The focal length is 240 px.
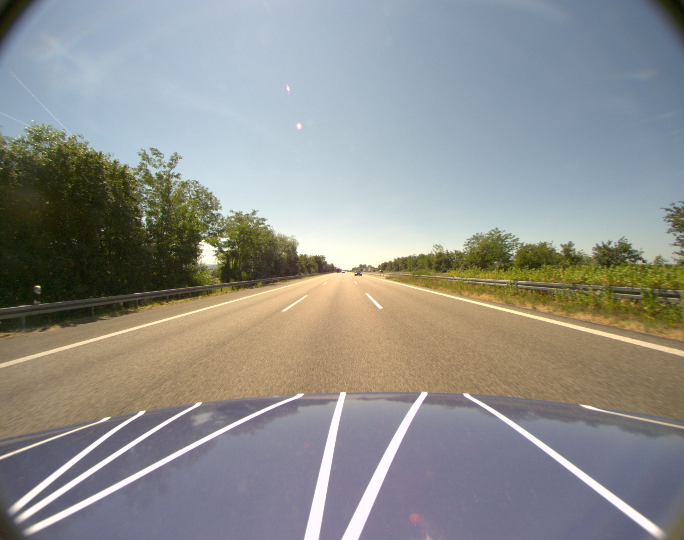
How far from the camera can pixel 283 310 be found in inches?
404

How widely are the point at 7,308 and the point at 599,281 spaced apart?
21350 millimetres

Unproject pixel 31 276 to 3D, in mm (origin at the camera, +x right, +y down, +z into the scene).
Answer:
(-12822, 160, 9858)

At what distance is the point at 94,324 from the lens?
871cm

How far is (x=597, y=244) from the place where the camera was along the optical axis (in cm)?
3066

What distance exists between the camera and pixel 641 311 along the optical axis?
20.0 ft

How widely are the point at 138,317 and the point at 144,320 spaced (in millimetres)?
1278

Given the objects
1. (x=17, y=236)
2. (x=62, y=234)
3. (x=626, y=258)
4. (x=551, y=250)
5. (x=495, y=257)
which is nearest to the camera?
(x=17, y=236)

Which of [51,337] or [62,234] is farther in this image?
[62,234]

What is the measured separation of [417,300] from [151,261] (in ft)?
66.5

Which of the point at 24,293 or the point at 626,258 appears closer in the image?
the point at 24,293

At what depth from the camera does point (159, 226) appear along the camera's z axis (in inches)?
744

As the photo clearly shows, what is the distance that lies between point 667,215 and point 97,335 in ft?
130

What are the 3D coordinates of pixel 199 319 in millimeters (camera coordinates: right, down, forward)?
(-5361, 1744, 8932)

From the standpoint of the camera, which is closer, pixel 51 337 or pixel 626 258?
pixel 51 337

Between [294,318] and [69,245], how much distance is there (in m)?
14.5

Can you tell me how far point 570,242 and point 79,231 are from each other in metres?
53.5

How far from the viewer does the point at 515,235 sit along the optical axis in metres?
47.2

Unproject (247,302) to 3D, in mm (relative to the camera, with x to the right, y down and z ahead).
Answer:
(-5455, 1675, 13724)

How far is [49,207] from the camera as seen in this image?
1008 centimetres

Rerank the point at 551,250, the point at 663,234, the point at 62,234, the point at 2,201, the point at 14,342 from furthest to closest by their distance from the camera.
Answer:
the point at 551,250 → the point at 663,234 → the point at 62,234 → the point at 2,201 → the point at 14,342

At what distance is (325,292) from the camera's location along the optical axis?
18094 millimetres

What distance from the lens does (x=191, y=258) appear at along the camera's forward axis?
20.2 m
